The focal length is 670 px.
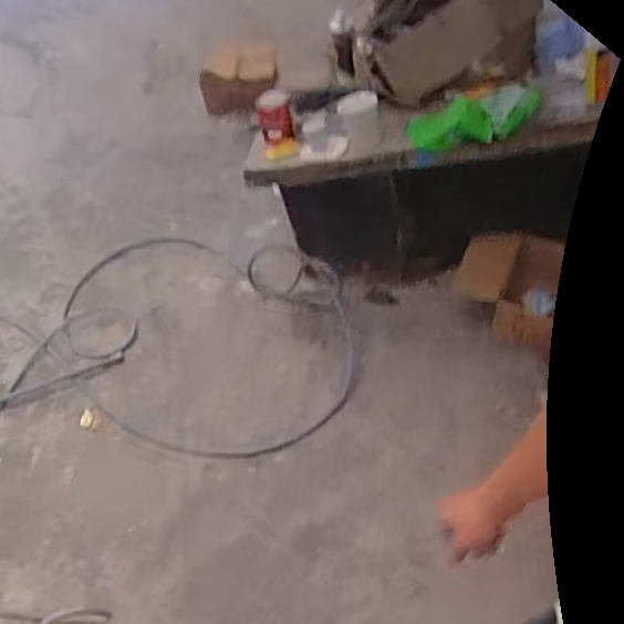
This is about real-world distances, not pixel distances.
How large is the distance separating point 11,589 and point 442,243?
5.177 feet

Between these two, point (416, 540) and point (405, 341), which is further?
point (405, 341)

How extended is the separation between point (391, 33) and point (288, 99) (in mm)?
374

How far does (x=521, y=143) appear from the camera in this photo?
176.4 cm

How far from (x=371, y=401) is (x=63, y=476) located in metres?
0.899

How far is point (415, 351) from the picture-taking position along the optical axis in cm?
214.1

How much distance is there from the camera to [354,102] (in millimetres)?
1892

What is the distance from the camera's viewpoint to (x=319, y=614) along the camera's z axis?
155.7 cm

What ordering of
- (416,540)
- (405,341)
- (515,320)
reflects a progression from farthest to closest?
(405,341) → (515,320) → (416,540)

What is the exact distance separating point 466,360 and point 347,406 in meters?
0.457

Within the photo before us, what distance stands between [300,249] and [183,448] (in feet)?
2.428

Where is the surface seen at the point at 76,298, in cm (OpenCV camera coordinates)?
(-80.7, -4.7, 229.8)

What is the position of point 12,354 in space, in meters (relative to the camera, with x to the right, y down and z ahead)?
(-0.992, 0.141, 2.217)

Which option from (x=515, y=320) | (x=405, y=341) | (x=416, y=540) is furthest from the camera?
(x=405, y=341)

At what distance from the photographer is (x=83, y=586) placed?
165.2 cm

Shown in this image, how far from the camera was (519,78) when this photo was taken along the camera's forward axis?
2.048 metres

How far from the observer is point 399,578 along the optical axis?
1.573 m

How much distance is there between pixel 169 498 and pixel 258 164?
0.989 metres

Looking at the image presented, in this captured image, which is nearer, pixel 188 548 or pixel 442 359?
pixel 188 548

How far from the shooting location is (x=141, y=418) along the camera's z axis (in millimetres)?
2000

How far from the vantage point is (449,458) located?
6.008 ft

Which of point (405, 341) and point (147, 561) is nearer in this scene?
point (147, 561)

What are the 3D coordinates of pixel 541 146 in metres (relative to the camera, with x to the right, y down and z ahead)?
(0.599, -0.432, 1.746)
